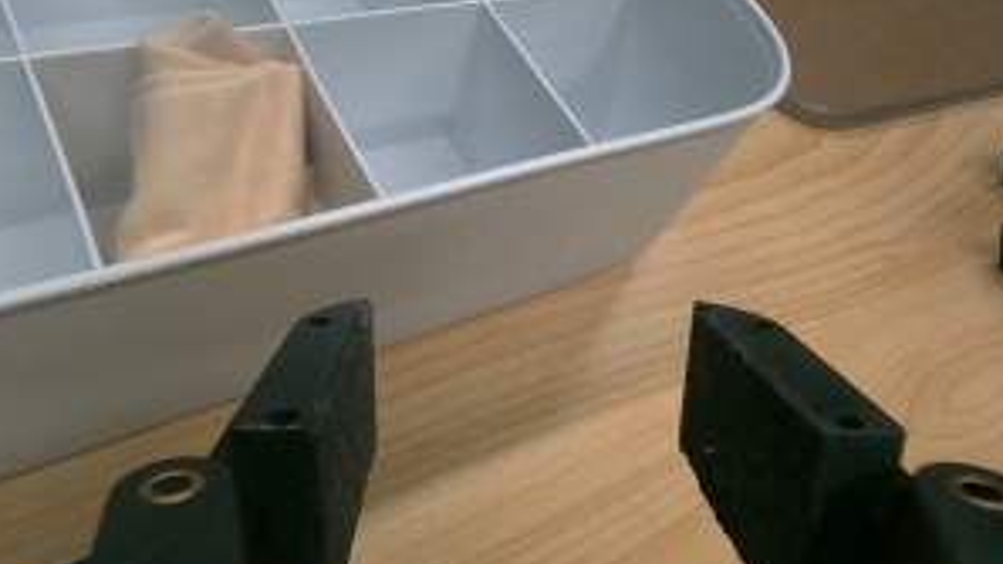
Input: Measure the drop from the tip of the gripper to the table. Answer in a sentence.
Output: The drop is 9.0 centimetres.
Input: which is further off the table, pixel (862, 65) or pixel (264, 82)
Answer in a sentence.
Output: It's pixel (264, 82).
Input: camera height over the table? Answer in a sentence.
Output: It's 18.5 centimetres up.
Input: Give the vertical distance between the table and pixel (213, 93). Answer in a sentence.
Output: It's 5.7 centimetres up.
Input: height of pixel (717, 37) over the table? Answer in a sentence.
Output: Its height is 6.6 centimetres.
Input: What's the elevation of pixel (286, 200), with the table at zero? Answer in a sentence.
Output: Its height is 3.8 centimetres.
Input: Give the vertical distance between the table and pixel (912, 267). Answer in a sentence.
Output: It's 0.0 centimetres up.
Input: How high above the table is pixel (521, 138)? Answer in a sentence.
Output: Its height is 3.6 centimetres.
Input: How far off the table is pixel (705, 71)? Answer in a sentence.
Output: Its height is 5.6 centimetres.
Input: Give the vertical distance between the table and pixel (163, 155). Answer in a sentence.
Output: Its height is 4.9 centimetres.
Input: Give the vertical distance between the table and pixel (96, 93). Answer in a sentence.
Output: Its height is 4.5 centimetres.
